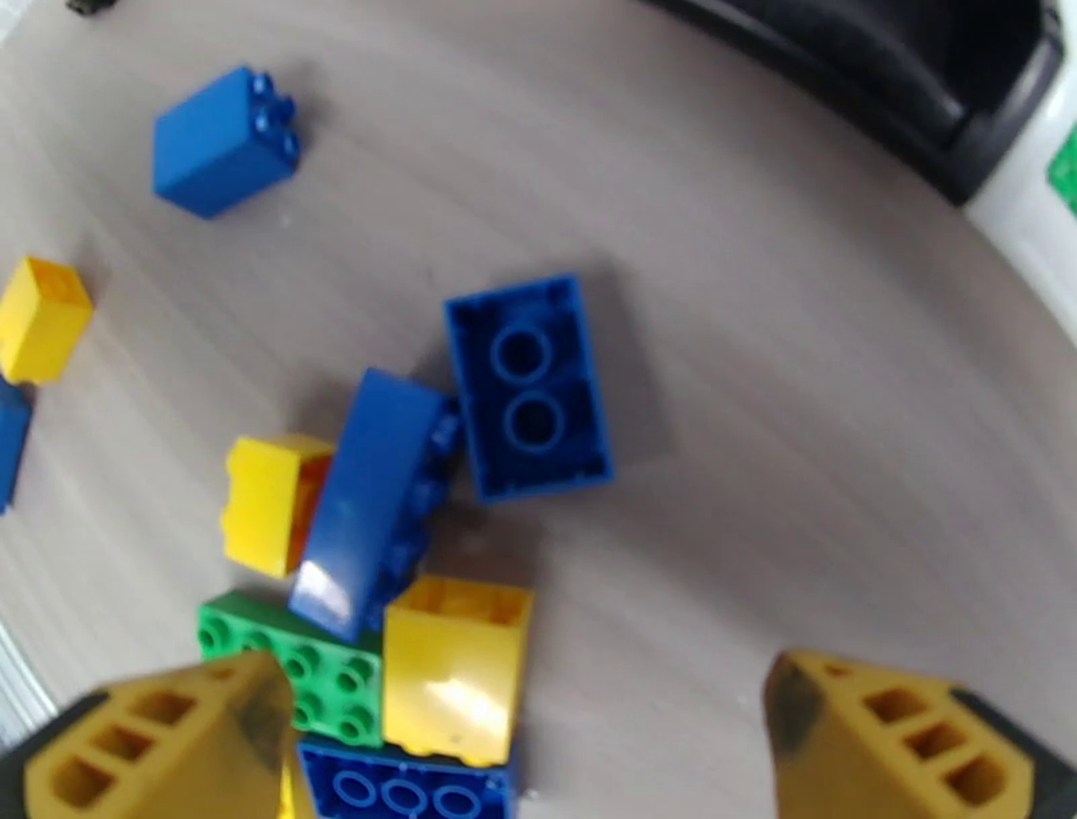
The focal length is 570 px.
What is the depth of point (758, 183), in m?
0.144
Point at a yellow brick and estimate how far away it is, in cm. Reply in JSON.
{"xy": [451, 667], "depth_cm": 12.0}
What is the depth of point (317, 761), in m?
0.135
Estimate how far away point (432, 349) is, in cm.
15.3
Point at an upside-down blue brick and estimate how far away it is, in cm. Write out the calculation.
Location: (529, 387)
Opposite edges: (508, 287), (546, 491)
Apparent size = √((546 − 508)² + (491 − 287)²) = 208 px
Real size ≈ 4.8 cm
Depth = focal length × real size ÷ apparent size = 570 × 4.8 ÷ 208 = 13.2 cm
